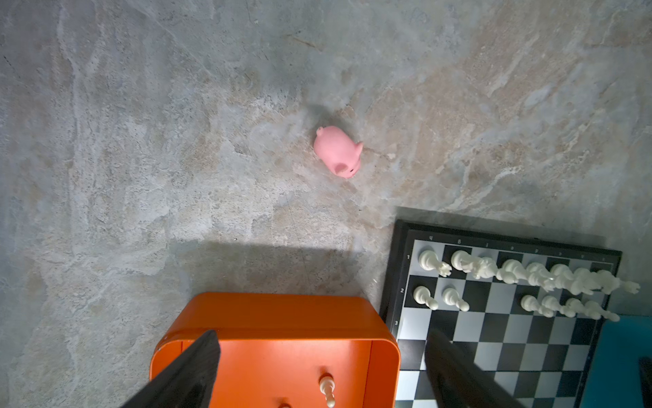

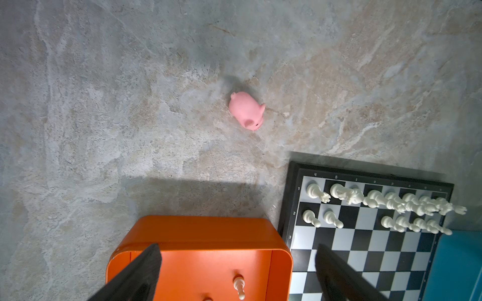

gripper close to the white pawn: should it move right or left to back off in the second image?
left
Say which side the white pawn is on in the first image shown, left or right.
right
